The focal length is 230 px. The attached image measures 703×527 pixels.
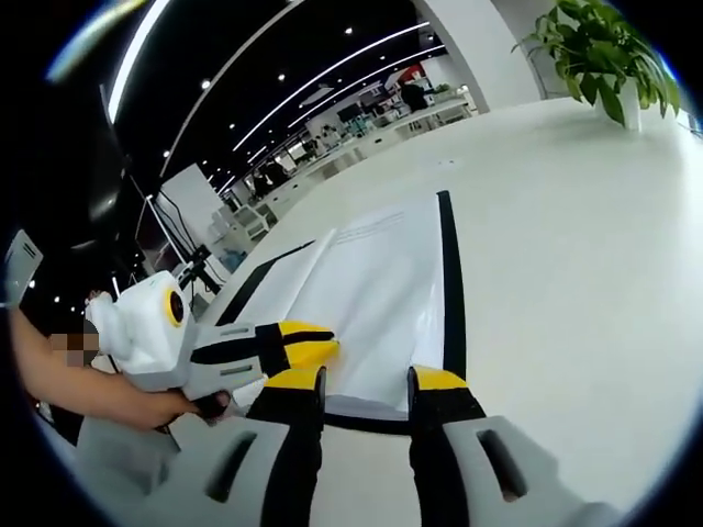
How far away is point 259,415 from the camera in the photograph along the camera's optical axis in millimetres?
62

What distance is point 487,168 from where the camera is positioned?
31.7 centimetres

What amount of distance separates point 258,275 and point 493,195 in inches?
19.39

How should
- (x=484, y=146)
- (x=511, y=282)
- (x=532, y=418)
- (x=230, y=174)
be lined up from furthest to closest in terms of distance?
(x=230, y=174)
(x=484, y=146)
(x=511, y=282)
(x=532, y=418)

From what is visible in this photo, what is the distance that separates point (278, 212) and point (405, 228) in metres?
2.828

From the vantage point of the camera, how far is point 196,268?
22.68 inches

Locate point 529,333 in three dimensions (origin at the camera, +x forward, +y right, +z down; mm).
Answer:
(116, 110, 42)

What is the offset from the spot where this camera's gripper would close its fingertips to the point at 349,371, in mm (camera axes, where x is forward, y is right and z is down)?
(32, -12, 14)

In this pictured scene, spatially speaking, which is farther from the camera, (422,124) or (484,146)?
(422,124)

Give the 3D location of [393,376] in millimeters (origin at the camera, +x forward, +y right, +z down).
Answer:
(136, 21, 69)

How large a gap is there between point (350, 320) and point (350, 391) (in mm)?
74

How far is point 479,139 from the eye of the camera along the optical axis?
45.9 cm

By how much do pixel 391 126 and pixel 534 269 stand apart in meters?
2.550

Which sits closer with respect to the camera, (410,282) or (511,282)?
(511,282)

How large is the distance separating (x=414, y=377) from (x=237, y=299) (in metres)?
0.486

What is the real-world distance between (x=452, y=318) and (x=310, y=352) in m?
0.111

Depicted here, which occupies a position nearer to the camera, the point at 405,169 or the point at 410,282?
the point at 410,282

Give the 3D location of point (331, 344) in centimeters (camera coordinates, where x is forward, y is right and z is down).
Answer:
(18.1, -2.4, 6.2)

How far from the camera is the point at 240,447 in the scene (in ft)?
0.148

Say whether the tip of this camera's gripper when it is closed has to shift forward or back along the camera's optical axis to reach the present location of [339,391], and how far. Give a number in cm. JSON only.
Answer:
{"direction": "forward", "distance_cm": 2.1}

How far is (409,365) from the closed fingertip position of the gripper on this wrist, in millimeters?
28

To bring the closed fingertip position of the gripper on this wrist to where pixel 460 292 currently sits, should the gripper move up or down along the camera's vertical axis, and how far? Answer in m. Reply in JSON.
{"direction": "up", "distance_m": 0.042}

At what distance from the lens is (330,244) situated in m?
0.370

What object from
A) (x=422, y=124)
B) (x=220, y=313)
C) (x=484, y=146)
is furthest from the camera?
(x=422, y=124)

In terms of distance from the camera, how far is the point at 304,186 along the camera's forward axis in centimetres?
252.9

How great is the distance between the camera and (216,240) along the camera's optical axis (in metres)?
3.644

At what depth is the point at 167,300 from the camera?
0.114 meters
